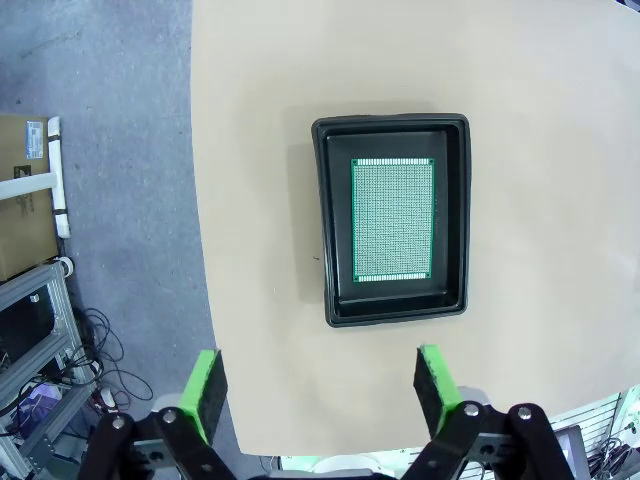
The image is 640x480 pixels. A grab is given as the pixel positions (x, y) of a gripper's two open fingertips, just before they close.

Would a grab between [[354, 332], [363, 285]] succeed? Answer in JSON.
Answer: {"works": true}

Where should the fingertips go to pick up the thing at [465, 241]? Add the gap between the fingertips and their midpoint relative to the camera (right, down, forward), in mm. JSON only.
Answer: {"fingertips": [[310, 226], [346, 223]], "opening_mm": 33, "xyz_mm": [8, -17, 332]}

